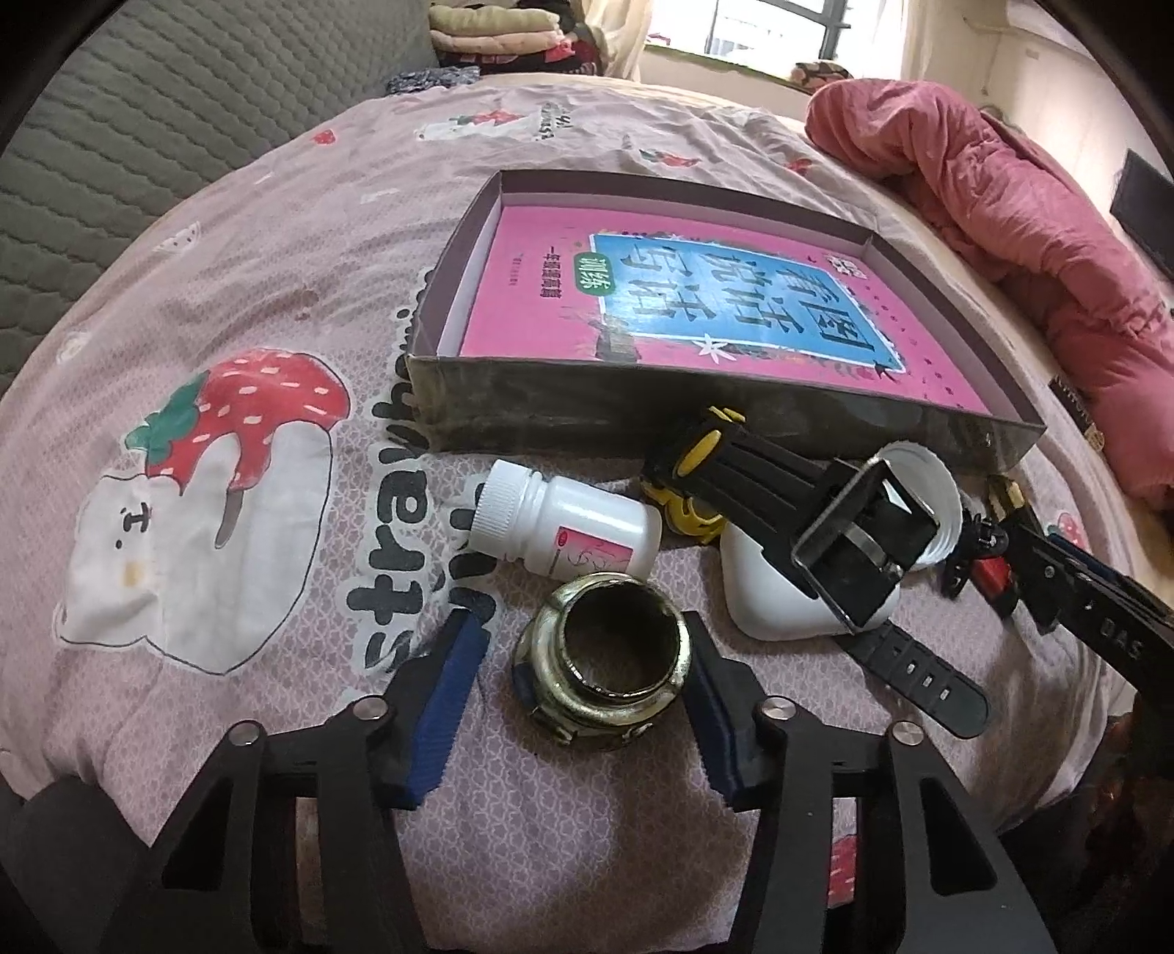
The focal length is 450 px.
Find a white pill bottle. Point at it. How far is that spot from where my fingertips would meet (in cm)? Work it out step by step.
Where the fingertips would meet: pixel (578, 621), depth ≈ 13.1 cm
White pill bottle: pixel (564, 528), depth ≈ 11.0 cm
Ahead = object depth - fingertip depth = 11.0 - 13.1 = -2.1 cm
Right of the fingertips ≈ -0.3 cm
Down from the fingertips ≈ -2.9 cm
Distance = sqrt(ahead^2 + right^2 + down^2) = sqrt((-2.1)^2 + (-0.3)^2 + (-2.9)^2) = 3.6 cm
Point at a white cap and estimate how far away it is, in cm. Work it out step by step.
Position in the image: (503, 494)
Opposite edges: (486, 554), (511, 462)
Span in the image = sqrt((511 - 486)^2 + (554 - 462)^2) = 95 px
Real span ≈ 2.5 cm
Depth = focal length * real span / span in the image = 450 * 2.5 / 95 = 11.8 cm
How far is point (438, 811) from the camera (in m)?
0.091
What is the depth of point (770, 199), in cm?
26.2
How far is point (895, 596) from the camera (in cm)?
11.5
